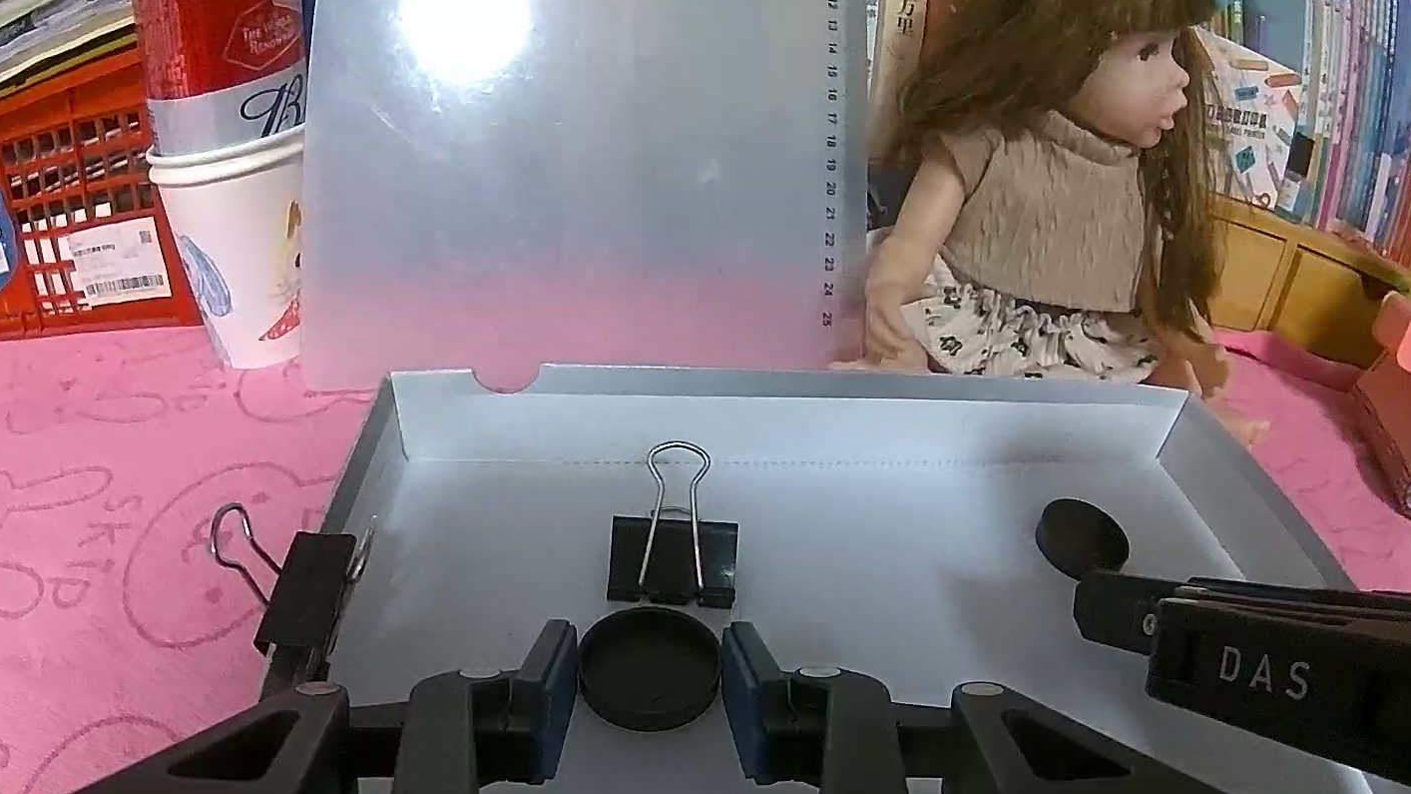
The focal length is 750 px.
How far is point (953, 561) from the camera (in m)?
0.209
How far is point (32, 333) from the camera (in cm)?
30.6
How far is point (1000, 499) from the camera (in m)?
0.231
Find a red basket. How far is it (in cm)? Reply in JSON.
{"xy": [61, 149], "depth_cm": 25.8}
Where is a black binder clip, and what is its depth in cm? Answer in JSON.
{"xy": [671, 558], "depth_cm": 19.1}
